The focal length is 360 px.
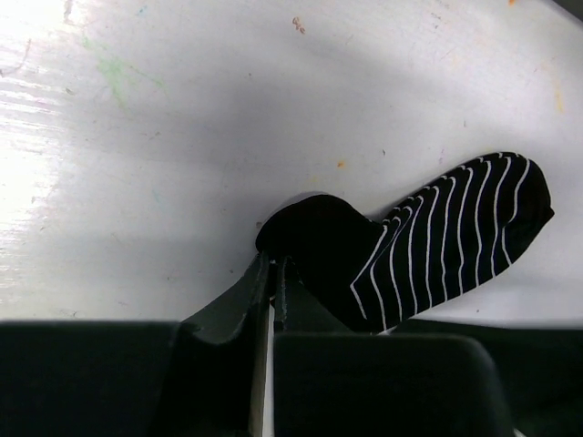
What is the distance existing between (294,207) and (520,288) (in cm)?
19.8

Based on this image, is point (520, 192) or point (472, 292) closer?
point (520, 192)

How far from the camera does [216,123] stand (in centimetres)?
12.6

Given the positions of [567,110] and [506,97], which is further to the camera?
[567,110]

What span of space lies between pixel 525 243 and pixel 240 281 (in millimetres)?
184

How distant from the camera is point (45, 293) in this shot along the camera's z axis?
4.84 inches

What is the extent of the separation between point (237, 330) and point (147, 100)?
8.3 centimetres

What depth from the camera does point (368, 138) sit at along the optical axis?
0.506ft

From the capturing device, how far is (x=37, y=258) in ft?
0.387

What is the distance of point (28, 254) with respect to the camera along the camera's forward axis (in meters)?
0.117

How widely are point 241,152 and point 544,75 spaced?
16.7 centimetres

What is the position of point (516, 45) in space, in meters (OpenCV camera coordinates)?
(0.108, -0.084, 0.169)

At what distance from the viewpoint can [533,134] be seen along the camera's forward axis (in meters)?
0.197

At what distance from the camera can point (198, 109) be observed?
4.80 inches

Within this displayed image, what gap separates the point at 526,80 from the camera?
0.180m

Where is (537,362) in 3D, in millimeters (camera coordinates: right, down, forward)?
(95, 54, 135)

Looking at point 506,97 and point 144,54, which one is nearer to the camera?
point 144,54

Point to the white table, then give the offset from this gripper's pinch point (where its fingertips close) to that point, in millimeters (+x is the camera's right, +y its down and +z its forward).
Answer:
(182, 137), offset (-31, -47, -26)
